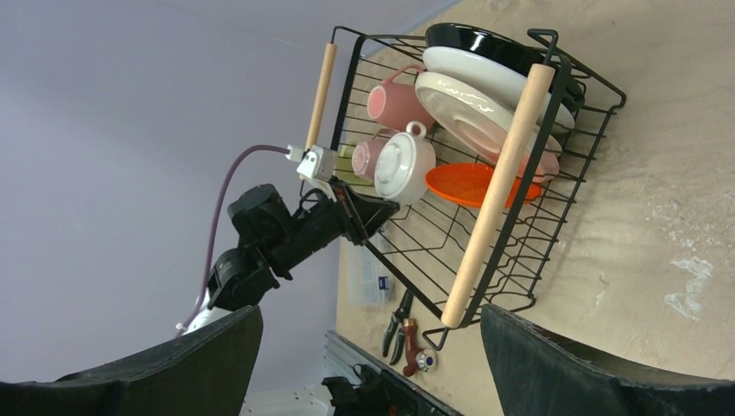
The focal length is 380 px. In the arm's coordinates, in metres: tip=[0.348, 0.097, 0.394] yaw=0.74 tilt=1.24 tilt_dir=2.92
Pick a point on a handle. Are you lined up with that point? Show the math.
Handle: pixel (542, 73)
Going straight down, the gripper lands at: (720, 284)
Error right in the picture ≈ -0.034 m
Error up in the picture ≈ 0.166 m
Picture right, in the arm's axes = (cos(yaw), sin(yaw)) = (cos(0.74), sin(0.74)) = (0.738, 0.674)
Picture up, in the arm's axes = (-sin(yaw), cos(yaw)) = (-0.674, 0.738)
Move = error right * picture right + error up * picture up = -0.034 * (0.738, 0.674) + 0.166 * (-0.674, 0.738) = (-0.137, 0.100) m
New position = tip + move = (0.348, 0.097) + (-0.137, 0.100) = (0.211, 0.197) m
Length of the move = sqrt((-0.137)^2 + 0.100^2) = 0.170 m
Lined up (within 0.02 m)? 0.170 >= 0.02, so no
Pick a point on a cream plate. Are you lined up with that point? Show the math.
Cream plate: pixel (471, 68)
Going straight down, the gripper lands at: (720, 284)
Error right in the picture ≈ -0.120 m
Error up in the picture ≈ 0.217 m
Picture right, in the arm's axes = (cos(yaw), sin(yaw)) = (cos(0.74), sin(0.74)) = (0.738, 0.674)
Picture up, in the arm's axes = (-sin(yaw), cos(yaw)) = (-0.674, 0.738)
Move = error right * picture right + error up * picture up = -0.120 * (0.738, 0.674) + 0.217 * (-0.674, 0.738) = (-0.235, 0.079) m
New position = tip + move = (0.348, 0.097) + (-0.235, 0.079) = (0.113, 0.176) m
Length of the move = sqrt((-0.235)^2 + 0.079^2) = 0.248 m
Lined up (within 0.02 m)? 0.248 >= 0.02, so no
